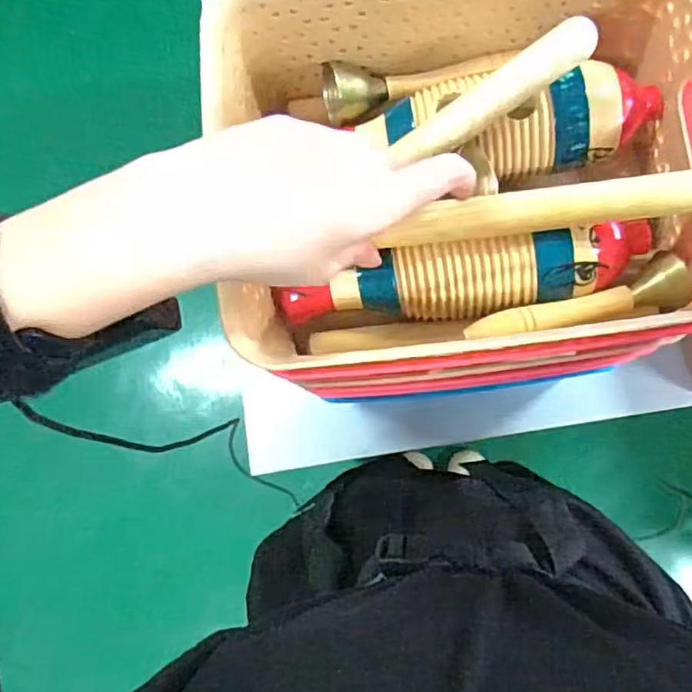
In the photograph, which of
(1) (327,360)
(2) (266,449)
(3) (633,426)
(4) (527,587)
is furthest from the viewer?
(3) (633,426)

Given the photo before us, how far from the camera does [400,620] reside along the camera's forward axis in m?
0.304

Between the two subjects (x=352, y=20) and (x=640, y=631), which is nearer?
(x=640, y=631)

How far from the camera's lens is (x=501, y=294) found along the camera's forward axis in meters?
0.300

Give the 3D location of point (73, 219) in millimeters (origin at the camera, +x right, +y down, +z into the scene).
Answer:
(-87, -41, 208)

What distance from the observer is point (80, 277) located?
0.658 ft

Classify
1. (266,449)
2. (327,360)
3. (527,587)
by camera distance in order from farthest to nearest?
(266,449) → (527,587) → (327,360)

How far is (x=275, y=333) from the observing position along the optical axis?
31.8 cm

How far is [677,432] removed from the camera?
1.221 meters

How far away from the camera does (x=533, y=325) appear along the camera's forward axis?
0.292 m

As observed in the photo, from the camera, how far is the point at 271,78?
1.123 ft

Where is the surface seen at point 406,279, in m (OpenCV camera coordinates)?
(0.032, -0.034, 0.303)

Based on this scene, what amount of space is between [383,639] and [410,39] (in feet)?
1.030

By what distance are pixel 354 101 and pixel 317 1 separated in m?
0.050

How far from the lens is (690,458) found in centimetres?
121.9

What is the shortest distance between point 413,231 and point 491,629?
204 millimetres

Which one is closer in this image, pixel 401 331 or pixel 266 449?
pixel 401 331

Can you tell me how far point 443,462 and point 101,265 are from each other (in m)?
1.135

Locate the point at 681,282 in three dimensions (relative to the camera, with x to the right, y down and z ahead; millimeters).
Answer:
(175, -33, 293)

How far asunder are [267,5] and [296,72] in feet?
0.165

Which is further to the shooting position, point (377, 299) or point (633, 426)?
point (633, 426)

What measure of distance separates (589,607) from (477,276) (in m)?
0.178

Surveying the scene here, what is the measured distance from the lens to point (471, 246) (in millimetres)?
295
